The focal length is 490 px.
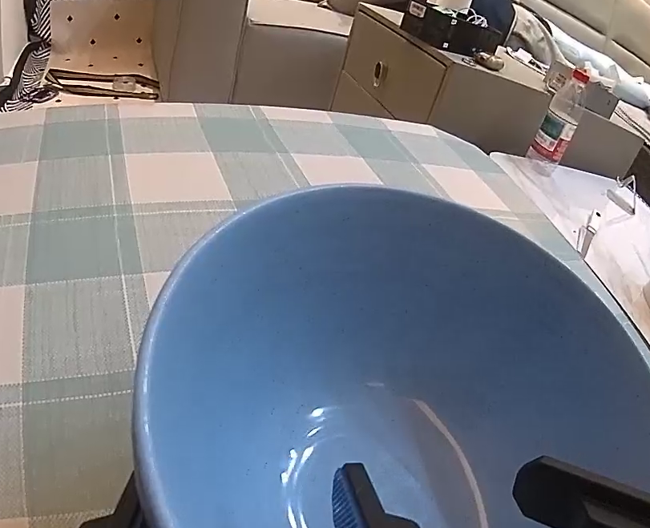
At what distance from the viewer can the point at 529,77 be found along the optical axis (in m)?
1.006

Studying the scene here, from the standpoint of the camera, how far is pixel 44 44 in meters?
1.618

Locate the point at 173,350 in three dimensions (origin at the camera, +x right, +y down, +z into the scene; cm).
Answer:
(-3.6, 2.0, 11.1)

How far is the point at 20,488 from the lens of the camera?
0.166m

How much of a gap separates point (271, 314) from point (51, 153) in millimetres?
315

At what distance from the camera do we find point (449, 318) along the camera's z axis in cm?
18.7

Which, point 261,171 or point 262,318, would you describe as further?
point 261,171

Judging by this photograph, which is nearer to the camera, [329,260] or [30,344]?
[329,260]

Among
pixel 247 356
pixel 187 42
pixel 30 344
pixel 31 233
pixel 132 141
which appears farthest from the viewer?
pixel 187 42

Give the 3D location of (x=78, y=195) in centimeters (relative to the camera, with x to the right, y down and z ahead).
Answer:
(-17.8, -5.7, 32.8)

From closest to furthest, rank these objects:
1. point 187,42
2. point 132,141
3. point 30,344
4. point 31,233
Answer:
point 30,344 → point 31,233 → point 132,141 → point 187,42

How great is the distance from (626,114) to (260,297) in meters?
1.940

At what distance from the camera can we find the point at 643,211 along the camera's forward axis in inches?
40.80

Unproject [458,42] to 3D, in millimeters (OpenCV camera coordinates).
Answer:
(269, -437, 871)

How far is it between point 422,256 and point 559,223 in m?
0.667

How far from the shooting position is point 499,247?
181mm

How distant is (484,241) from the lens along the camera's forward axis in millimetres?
181

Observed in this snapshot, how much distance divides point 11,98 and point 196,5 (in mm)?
693

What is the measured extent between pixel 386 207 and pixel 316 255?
0.103ft

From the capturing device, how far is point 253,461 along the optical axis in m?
0.139

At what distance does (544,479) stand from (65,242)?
0.296m

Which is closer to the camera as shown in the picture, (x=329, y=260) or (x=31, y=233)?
(x=329, y=260)

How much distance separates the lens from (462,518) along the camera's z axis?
0.162m
